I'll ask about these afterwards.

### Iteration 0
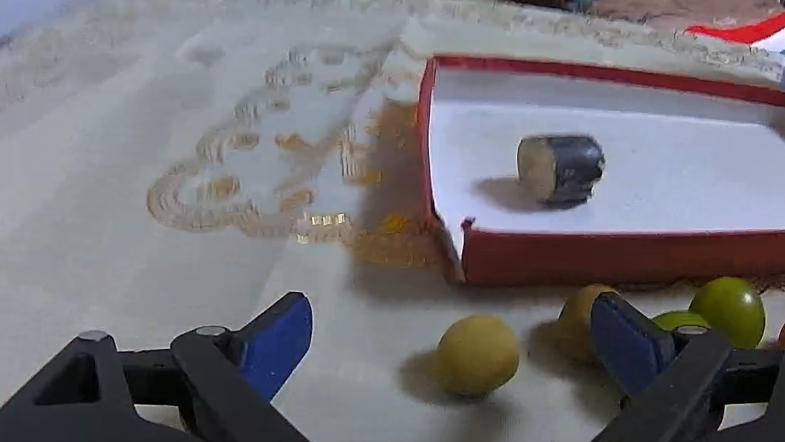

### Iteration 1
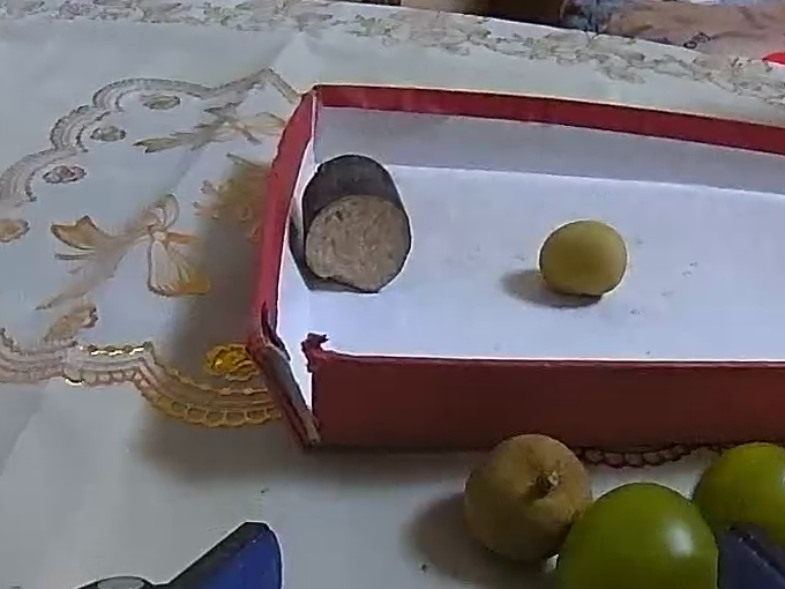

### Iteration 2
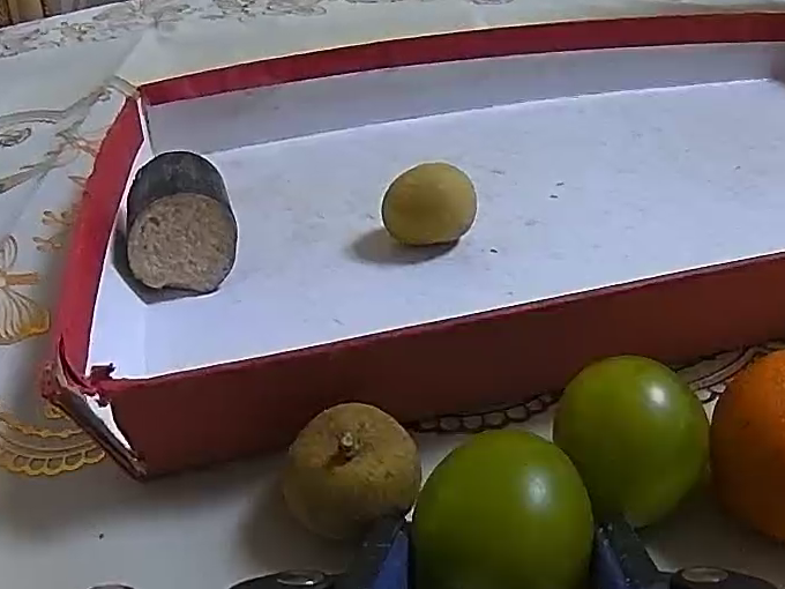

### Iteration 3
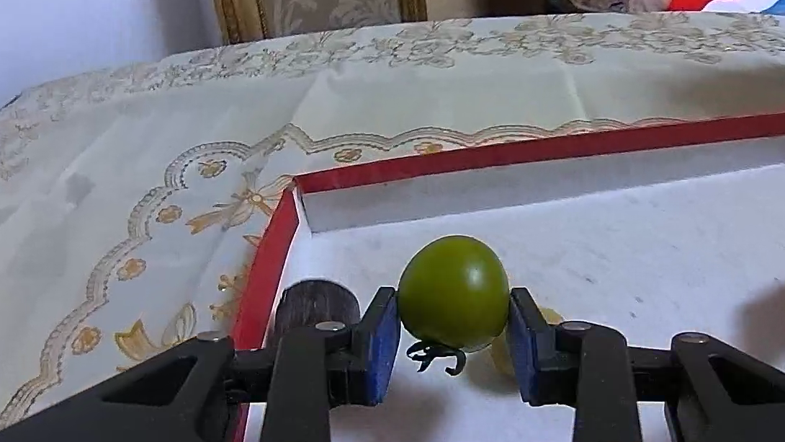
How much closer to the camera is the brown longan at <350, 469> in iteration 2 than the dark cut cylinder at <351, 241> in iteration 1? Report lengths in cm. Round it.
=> 10
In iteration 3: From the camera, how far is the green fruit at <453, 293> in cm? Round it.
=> 14
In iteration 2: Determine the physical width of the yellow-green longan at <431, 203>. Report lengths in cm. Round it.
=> 3
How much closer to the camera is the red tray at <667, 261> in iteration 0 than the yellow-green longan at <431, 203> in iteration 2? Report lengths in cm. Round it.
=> 4
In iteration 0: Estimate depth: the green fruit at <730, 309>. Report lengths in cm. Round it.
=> 18
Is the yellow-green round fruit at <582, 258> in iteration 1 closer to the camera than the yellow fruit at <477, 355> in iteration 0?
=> no
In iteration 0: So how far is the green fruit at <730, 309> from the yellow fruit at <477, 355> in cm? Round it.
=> 10
